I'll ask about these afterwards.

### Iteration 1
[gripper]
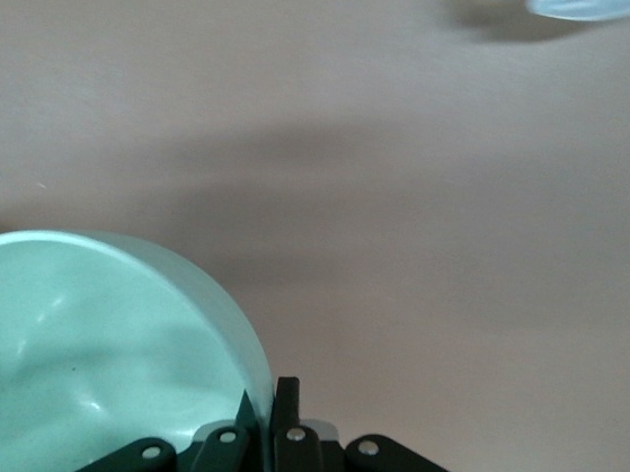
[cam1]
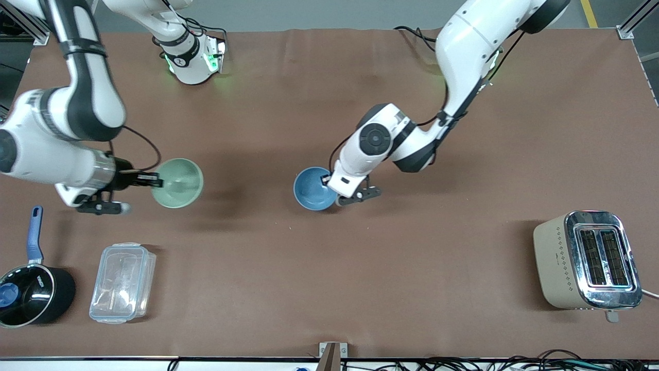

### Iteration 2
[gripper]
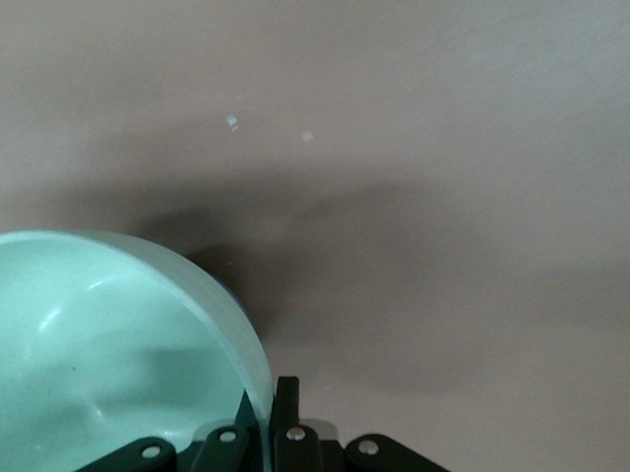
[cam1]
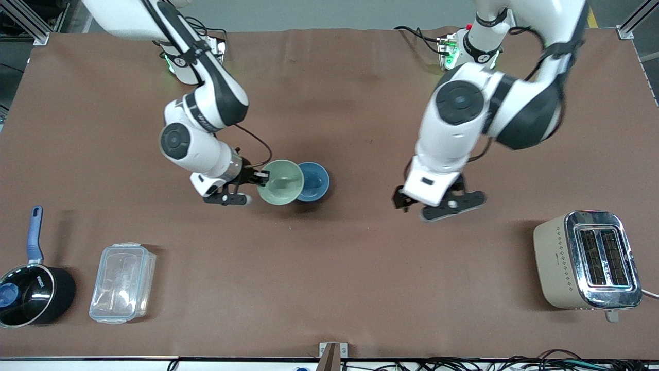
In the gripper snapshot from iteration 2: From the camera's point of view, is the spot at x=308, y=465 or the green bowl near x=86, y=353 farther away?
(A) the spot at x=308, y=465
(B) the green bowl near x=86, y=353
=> B
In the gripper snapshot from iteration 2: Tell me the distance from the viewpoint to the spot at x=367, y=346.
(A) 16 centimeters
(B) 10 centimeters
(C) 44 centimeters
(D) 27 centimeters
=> D
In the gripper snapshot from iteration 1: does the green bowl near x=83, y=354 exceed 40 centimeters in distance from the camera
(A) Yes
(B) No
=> B
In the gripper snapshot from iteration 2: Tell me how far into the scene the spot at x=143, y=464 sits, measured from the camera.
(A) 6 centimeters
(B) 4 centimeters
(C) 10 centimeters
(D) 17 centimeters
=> C
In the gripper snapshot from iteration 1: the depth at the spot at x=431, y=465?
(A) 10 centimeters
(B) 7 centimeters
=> A
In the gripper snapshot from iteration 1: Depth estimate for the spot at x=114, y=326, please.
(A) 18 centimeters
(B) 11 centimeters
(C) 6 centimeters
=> A
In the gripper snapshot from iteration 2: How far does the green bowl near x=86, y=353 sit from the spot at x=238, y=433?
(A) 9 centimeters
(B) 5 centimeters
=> A
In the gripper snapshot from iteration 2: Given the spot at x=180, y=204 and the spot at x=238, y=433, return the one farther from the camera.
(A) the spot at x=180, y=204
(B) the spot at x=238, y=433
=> A
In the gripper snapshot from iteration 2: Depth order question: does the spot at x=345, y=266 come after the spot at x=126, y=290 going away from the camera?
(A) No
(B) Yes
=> B
